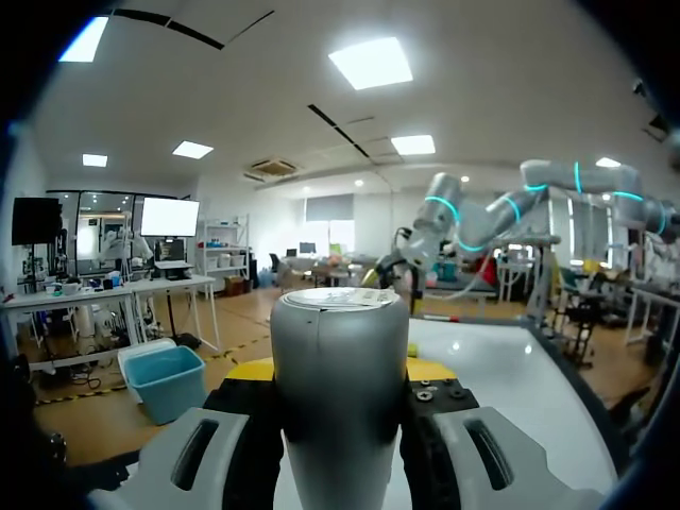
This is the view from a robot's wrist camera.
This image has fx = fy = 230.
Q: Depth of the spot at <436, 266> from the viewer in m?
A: 1.89 m
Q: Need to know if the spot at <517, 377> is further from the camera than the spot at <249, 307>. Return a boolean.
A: false
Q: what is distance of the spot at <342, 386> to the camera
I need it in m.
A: 0.07 m
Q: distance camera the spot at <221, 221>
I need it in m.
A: 4.26 m
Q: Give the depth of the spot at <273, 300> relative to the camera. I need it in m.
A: 4.00 m
